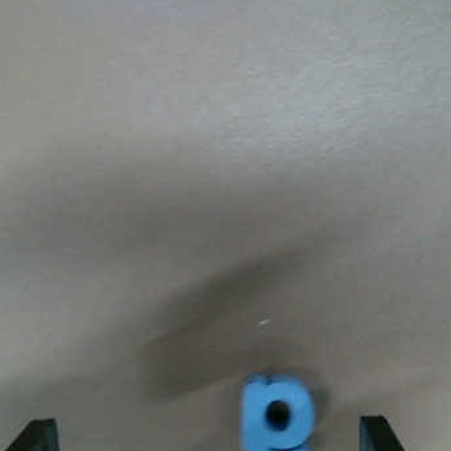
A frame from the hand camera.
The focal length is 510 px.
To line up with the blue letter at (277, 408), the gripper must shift right.
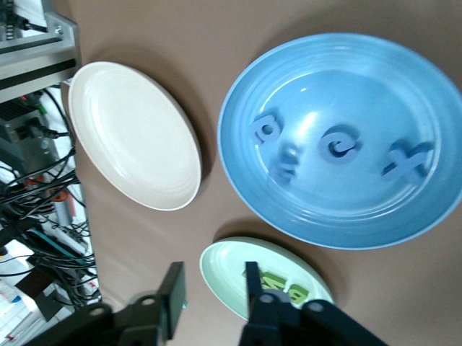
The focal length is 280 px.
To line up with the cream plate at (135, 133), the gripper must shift left.
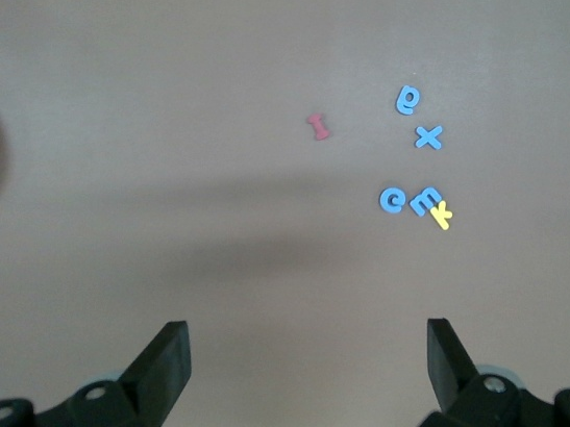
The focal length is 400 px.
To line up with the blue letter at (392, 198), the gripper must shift right.
